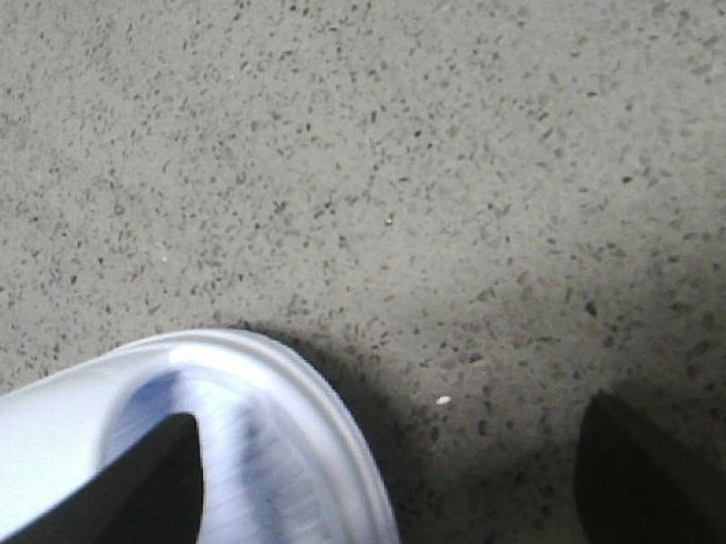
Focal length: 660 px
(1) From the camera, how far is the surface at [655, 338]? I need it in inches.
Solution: 5in
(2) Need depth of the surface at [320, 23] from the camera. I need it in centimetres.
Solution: 20cm
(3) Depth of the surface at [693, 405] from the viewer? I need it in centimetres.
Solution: 12cm
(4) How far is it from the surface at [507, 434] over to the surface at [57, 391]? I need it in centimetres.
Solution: 9cm
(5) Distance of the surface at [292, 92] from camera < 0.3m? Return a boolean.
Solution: True
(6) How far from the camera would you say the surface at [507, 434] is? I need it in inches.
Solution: 5in
